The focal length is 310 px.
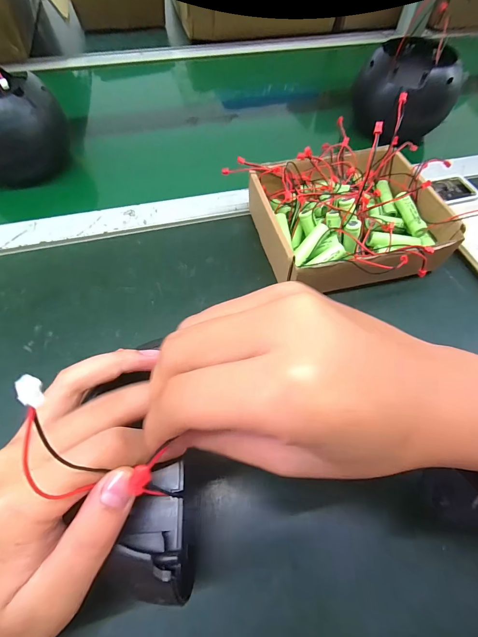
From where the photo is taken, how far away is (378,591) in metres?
0.19

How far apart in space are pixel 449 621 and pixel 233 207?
15.05 inches

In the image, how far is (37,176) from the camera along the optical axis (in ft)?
1.30

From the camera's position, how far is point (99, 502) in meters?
0.12

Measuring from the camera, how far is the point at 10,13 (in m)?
0.51

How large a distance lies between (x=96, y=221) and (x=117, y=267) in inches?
2.81

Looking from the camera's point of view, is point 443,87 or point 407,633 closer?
point 407,633

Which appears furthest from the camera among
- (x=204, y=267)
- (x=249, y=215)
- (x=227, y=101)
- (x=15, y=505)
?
(x=227, y=101)

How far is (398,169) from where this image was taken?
1.084 feet

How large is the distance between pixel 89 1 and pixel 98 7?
18 mm

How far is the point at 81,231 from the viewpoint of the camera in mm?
340

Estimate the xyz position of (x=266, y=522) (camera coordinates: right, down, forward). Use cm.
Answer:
(1.9, 13.8, 20.6)

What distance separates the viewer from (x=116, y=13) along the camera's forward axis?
2.107ft

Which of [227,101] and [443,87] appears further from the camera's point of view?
[227,101]

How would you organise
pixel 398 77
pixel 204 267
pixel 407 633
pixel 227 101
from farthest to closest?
pixel 227 101 → pixel 398 77 → pixel 204 267 → pixel 407 633

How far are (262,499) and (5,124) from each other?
43.9 centimetres

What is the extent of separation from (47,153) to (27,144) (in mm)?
26

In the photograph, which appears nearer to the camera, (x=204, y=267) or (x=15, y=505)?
(x=15, y=505)

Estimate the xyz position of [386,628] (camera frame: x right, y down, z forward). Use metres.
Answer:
(0.086, 0.182, 0.179)

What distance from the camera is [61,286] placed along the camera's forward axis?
30.8 centimetres

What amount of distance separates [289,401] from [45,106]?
439 millimetres

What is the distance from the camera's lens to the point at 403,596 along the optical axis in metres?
0.19

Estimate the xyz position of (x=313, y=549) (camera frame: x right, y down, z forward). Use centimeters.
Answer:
(4.9, 15.1, 20.0)
